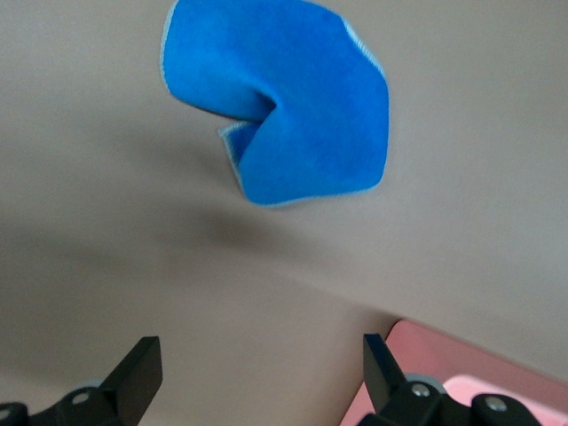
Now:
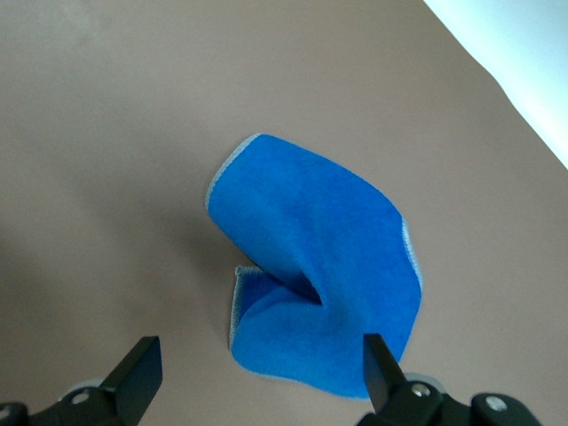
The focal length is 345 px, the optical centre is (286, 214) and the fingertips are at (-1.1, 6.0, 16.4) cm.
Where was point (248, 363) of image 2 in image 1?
[259, 197]
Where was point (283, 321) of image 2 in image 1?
[262, 141]
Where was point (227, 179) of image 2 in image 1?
[169, 54]
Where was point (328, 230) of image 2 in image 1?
[269, 52]
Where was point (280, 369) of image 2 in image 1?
[286, 189]
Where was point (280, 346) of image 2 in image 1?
[270, 163]
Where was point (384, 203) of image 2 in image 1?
[318, 11]
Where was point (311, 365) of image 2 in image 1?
[303, 168]
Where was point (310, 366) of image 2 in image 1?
[302, 170]
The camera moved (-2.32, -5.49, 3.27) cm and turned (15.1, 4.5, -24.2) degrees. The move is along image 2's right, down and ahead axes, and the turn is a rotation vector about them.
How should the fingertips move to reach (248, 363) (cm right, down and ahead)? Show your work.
In image 1: (259, 197)
Lens distortion: small
Without the rotation = (259, 197) rotated by (-15.1, -4.5, 24.2) degrees = (222, 271)
Parallax in y = 271 - 363 = -92 px
Pixels from centre = 271 - 214 = 57 px
Depth = (focal length * move down - pixels from centre * move ahead) / parallax = (345 * (-5.49) - 57 * 3.27) / (-92) = (-1894.05 - 186.39) / (-92) = -2080.44 / (-92) = 22.6 cm
Right of the camera = (x - centre x) * depth / focal length = (248 - 286) * 22.6 / 345 = -2.5 cm
Down from the camera = (y - centre y) * depth / focal length = (363 - 214) * 22.6 / 345 = 9.8 cm
Offset = (right, down, depth) - fingertips = (-2.5, 9.8, 22.6) - (-1.1, 6.0, 16.4) = (-1.4, 3.8, 6.2) cm
Between the fingers? no
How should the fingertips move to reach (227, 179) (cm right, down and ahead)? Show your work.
In image 1: (169, 54)
Lens distortion: small
Without the rotation = (169, 54) rotated by (-15.1, -4.5, 24.2) degrees = (205, 114)
Parallax in y = 114 - 179 = -65 px
Pixels from centre = 114 - 214 = -100 px
Depth = (focal length * move down - pixels from centre * move ahead) / parallax = (345 * (-5.49) - (-100) * 3.27) / (-65) = (-1894.05 - (-327)) / (-65) = -1567.05 / (-65) = 24.1 cm
Right of the camera = (x - centre x) * depth / focal length = (227 - 286) * 24.1 / 345 = -4.1 cm
Down from the camera = (y - centre y) * depth / focal length = (179 - 214) * 24.1 / 345 = -2.4 cm
Offset = (right, down, depth) - fingertips = (-4.1, -2.4, 24.1) - (-1.1, 6.0, 16.4) = (-3.0, -8.4, 7.7) cm
Between the fingers? no
